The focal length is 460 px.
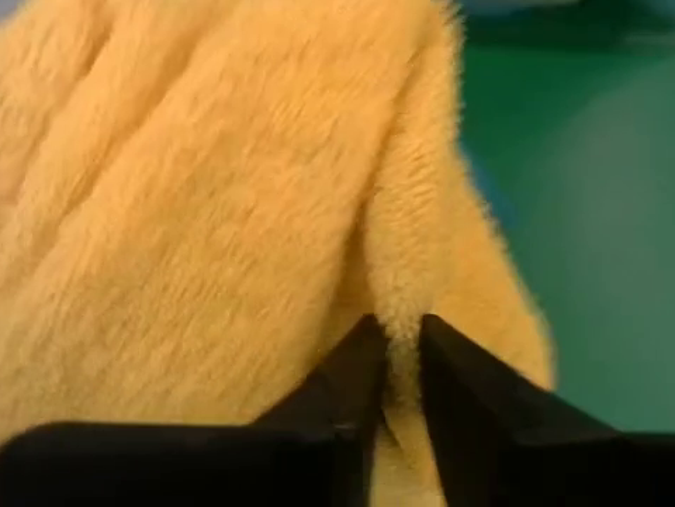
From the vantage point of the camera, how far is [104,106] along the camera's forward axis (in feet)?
0.330

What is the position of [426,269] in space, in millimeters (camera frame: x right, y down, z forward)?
(20, 4, 100)

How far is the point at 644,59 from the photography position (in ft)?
0.553

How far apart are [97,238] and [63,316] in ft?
0.056

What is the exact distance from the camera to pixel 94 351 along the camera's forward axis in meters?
0.095

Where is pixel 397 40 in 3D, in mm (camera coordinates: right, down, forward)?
(14, -50, 107)

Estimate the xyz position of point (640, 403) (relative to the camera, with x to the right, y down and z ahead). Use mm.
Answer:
(98, 48, 143)

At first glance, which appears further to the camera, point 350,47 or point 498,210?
point 498,210

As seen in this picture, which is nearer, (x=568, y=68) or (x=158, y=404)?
(x=158, y=404)

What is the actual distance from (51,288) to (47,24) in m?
0.059

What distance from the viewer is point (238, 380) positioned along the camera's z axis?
0.099 metres

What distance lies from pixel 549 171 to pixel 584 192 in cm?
1.4

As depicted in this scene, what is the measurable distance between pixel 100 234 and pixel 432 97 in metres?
0.080

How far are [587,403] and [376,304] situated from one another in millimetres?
87

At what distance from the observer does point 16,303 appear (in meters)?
0.095

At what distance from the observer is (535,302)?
0.144 metres

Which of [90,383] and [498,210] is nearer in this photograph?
[90,383]

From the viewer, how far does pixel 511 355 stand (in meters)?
0.111

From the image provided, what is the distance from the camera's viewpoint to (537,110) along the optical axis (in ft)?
0.514

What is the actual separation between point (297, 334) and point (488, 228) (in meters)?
0.056

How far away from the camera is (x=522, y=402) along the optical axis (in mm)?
63
